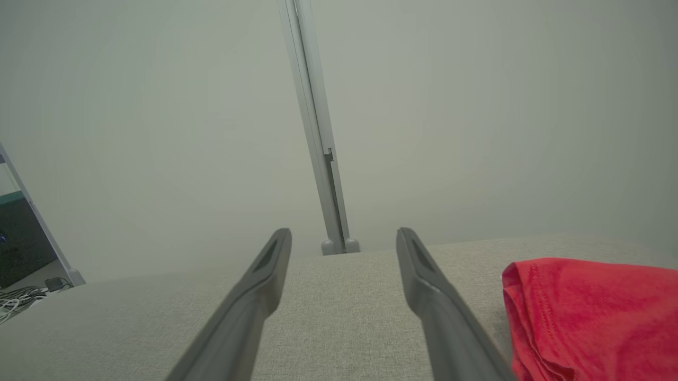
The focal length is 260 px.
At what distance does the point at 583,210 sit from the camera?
2.082ft

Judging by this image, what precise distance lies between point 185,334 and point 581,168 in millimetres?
864

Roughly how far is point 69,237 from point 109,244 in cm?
16.3

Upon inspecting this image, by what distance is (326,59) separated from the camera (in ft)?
2.003

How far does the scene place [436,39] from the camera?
56.7 centimetres

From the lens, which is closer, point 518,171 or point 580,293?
point 580,293

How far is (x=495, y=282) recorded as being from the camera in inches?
11.83

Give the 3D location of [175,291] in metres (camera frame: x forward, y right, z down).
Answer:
(0.438, -0.275, 0.137)

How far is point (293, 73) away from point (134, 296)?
1.895ft

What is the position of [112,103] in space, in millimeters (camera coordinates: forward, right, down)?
(704, -625, -300)

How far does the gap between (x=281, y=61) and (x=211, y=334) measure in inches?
27.21

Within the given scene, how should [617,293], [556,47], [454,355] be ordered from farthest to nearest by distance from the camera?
[556,47], [617,293], [454,355]

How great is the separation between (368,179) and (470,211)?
0.913ft

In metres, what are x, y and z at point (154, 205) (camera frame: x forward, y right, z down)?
(0.793, -0.562, -0.017)

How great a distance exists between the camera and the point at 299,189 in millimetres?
722

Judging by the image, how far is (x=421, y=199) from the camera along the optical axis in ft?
2.243

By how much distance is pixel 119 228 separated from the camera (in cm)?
83.9

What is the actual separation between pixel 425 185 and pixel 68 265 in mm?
1266

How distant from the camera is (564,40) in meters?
0.531

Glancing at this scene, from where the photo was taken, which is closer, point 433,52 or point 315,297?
point 315,297

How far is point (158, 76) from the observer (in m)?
0.668

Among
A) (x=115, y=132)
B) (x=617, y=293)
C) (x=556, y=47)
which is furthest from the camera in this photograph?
(x=115, y=132)

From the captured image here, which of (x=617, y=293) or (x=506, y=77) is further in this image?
(x=506, y=77)
